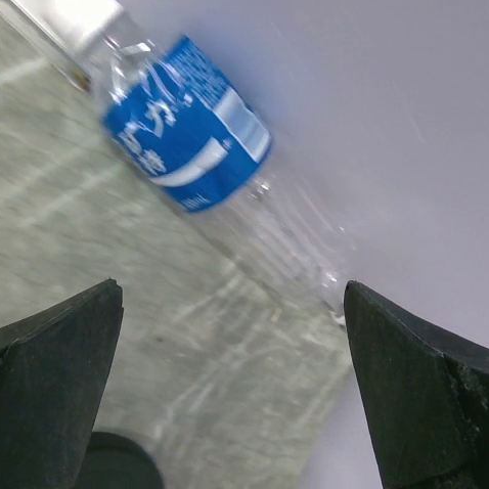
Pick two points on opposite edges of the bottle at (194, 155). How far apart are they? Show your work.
True size ≈ 6.0 cm
Edges: (159, 186), (249, 108)
Apparent size = √((249 − 159)² + (186 − 108)²) = 119 px
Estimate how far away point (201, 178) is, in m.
0.197
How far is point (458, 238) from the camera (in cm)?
20.5
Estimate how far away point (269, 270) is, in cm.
23.9
